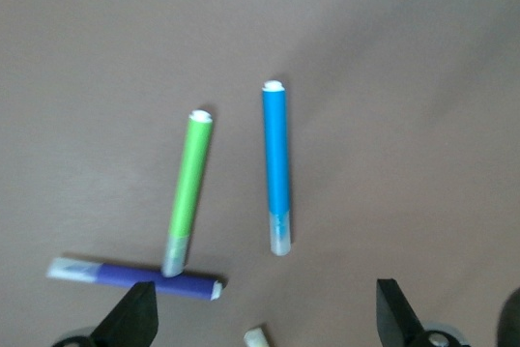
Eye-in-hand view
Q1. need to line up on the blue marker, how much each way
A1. right: 0 cm, up: 4 cm

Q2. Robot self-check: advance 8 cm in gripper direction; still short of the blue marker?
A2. yes

